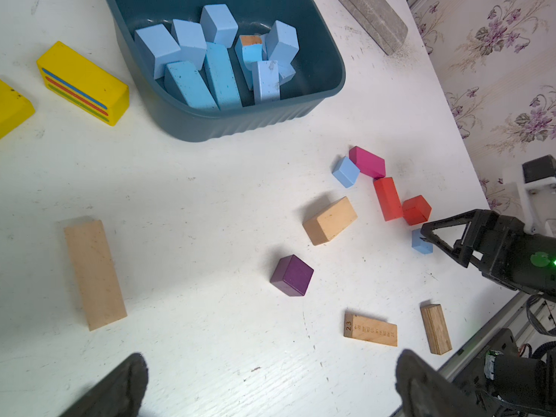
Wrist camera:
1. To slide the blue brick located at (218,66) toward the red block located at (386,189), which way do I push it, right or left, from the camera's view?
Right.
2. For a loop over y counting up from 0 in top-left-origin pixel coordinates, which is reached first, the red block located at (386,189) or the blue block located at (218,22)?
The blue block.
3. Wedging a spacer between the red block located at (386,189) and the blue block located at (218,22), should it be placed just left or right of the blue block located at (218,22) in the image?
Right.
